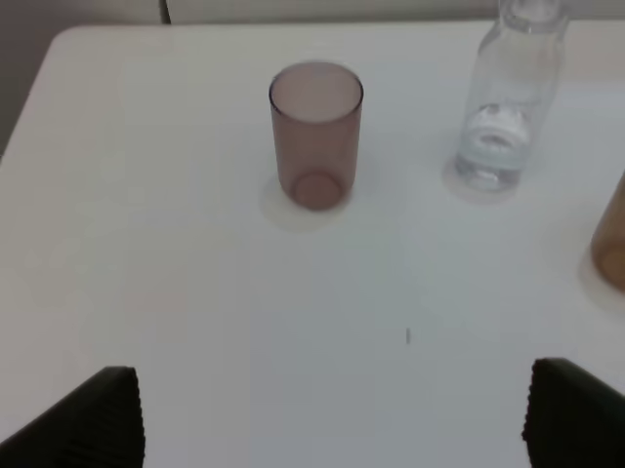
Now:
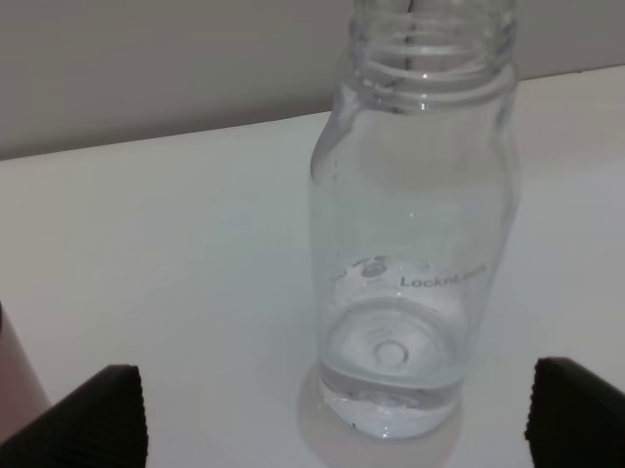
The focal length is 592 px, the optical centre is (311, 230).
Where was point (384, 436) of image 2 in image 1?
[483, 188]
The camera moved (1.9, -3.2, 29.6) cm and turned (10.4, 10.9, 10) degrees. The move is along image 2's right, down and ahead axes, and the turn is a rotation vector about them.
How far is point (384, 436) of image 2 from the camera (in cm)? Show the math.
Same point in image 1: (483, 188)
Lens distortion: small
Without the rotation = (483, 188) rotated by (-10.4, -10.9, -10) degrees = (366, 276)
Parallax in y = 276 - 436 = -160 px
Pixels from centre = 276 - 230 = 46 px
Depth = (focal length · move down - pixels from centre · move ahead) / parallax = (592 · (-3.2) - 46 · 29.6) / (-160) = (-1894.4 - 1361.6) / (-160) = -3256 / (-160) = 20.4 cm
